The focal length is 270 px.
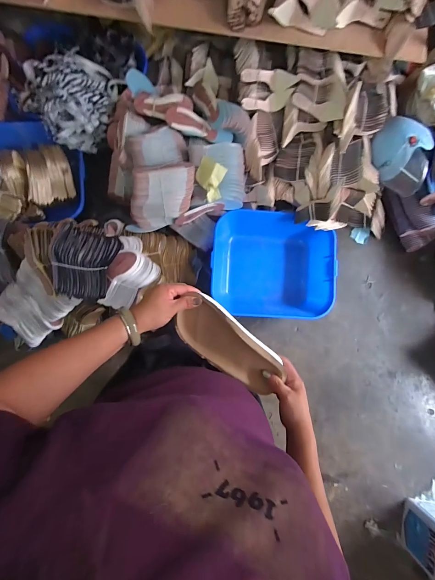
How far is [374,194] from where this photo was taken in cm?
124.5

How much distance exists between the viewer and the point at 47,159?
1271 millimetres

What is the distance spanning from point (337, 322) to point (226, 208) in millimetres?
853

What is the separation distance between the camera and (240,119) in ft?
3.92

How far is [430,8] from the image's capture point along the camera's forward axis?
1153 millimetres

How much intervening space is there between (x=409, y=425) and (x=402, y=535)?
0.54 metres

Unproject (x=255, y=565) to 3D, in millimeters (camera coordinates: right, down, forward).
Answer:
(26, 190, 186)

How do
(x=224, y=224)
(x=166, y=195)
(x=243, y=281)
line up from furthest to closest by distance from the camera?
(x=243, y=281) → (x=224, y=224) → (x=166, y=195)

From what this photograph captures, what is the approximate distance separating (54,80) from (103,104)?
20.2 centimetres

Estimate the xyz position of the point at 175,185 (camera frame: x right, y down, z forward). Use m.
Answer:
(-0.173, -0.432, 1.109)

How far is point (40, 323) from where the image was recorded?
1.12 meters

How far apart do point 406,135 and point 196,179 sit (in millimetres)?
934

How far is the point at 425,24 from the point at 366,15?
0.32 meters

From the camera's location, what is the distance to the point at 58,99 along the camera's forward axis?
116.2cm

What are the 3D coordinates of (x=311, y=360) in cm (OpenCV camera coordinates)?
(50.5, 38.0, 144.1)

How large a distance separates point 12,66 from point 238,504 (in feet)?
5.92

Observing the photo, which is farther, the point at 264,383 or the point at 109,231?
the point at 109,231

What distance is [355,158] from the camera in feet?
3.92

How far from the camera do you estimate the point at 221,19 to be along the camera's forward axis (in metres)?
1.17

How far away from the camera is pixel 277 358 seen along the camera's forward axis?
1.705ft

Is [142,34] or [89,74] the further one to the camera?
[142,34]

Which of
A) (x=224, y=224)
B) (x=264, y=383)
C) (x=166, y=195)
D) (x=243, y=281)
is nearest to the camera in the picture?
(x=264, y=383)

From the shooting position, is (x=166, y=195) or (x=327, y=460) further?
(x=327, y=460)
